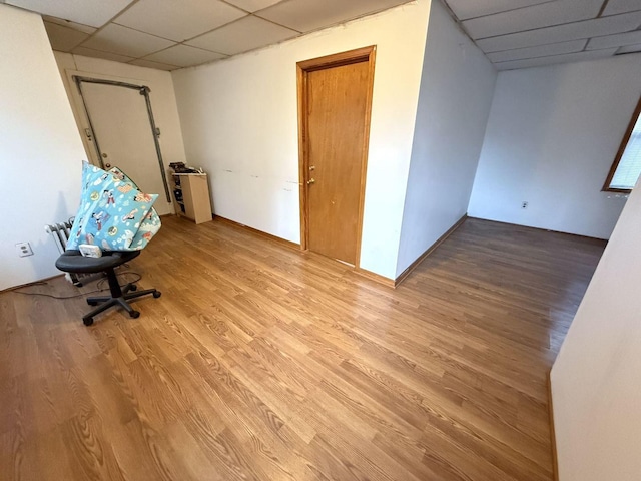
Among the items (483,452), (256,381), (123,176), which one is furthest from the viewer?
(123,176)

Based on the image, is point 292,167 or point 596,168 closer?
point 292,167

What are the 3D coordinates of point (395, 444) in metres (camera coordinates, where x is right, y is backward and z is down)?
(0.38, -1.26, 1.02)

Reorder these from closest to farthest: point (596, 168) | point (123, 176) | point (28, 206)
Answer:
point (123, 176) → point (28, 206) → point (596, 168)

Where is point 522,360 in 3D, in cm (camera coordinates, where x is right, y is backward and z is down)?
(141, -176, 84)

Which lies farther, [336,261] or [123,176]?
[336,261]

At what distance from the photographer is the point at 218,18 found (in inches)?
86.3

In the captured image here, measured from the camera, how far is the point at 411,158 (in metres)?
2.16

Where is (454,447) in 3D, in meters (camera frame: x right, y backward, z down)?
(0.67, -1.25, 1.03)

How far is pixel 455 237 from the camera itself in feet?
12.8

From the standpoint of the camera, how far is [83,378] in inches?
62.2

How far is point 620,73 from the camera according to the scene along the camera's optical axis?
3258 millimetres

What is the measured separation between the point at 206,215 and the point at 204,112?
1.68 m

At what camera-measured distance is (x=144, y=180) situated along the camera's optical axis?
14.0 feet

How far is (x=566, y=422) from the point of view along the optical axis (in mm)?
1187

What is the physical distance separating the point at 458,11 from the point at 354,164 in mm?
1399

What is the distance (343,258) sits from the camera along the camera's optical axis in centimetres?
301

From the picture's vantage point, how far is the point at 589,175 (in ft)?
12.1

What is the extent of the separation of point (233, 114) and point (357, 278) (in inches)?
112

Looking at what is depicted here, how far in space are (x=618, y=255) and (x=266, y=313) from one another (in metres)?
2.20

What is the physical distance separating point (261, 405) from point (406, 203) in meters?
1.93

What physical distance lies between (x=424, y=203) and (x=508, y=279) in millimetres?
1267

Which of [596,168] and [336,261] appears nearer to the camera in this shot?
[336,261]
